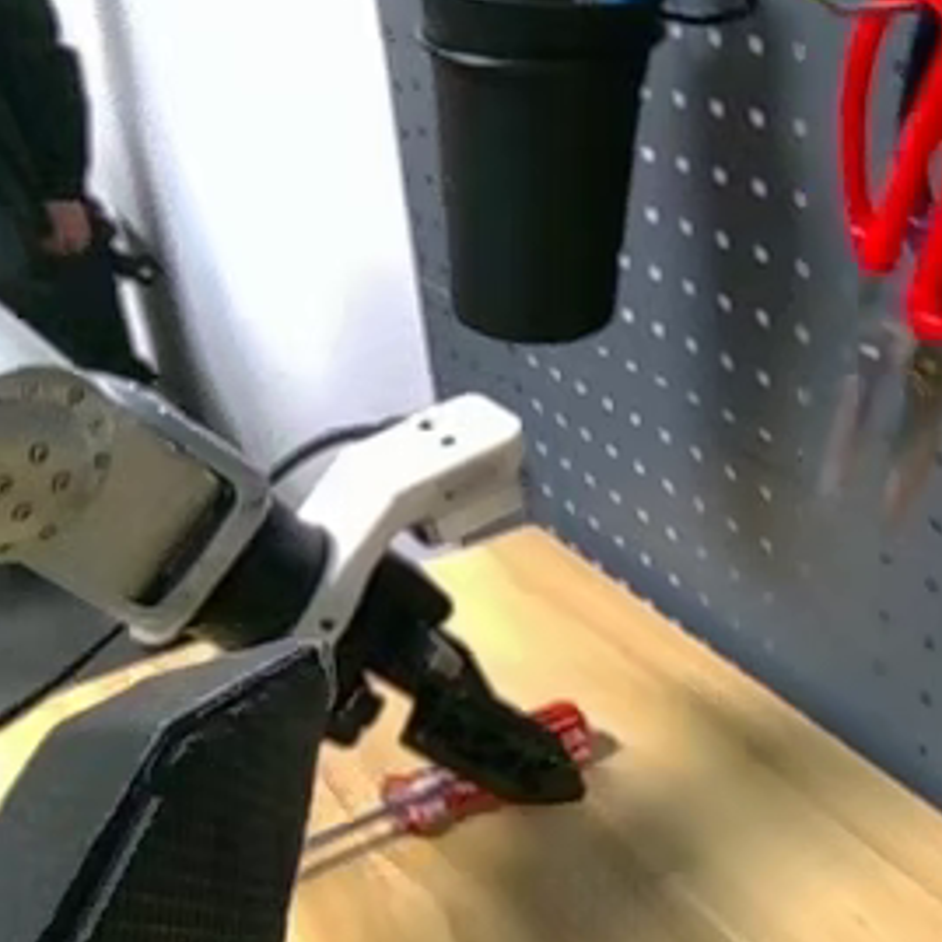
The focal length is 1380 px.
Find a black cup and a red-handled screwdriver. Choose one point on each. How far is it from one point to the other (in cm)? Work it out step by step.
Black cup: at (537, 71), depth ≈ 43.3 cm
Red-handled screwdriver: at (428, 800), depth ≈ 52.6 cm
Difference in the image plane ≈ 24.9 cm
Depth difference = 52.6 - 43.3 = 9.3 cm
Distance = sqrt(difference in the image plane^2 + depth difference^2) = sqrt(24.9^2 + 9.3^2) = 26.6 cm
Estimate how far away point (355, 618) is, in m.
0.460
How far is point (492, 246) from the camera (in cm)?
47.9
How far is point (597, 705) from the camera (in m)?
0.580
